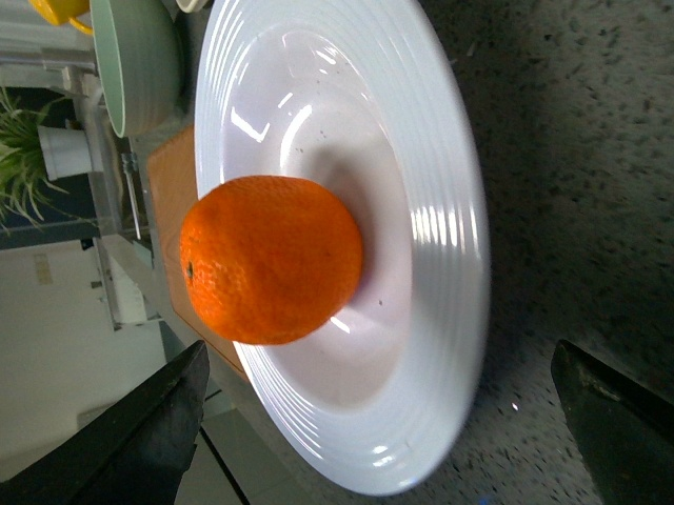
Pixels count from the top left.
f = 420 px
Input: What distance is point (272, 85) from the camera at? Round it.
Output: 19 centimeters
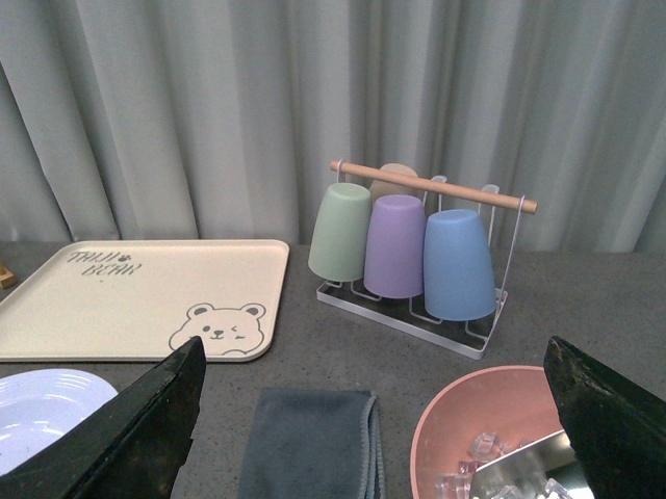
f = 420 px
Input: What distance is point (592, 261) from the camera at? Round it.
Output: 66 centimeters
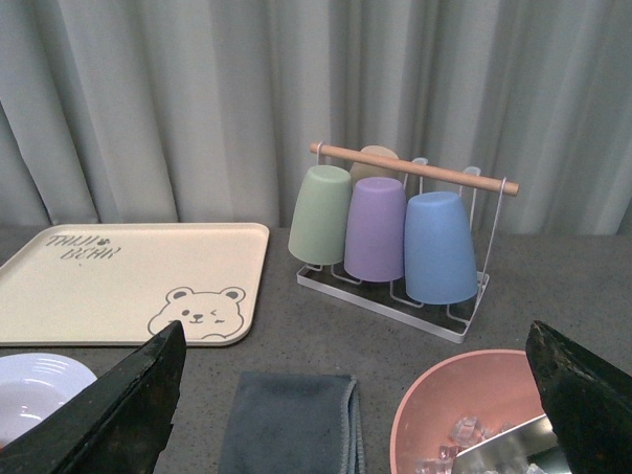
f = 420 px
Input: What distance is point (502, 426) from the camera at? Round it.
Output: 34 centimeters
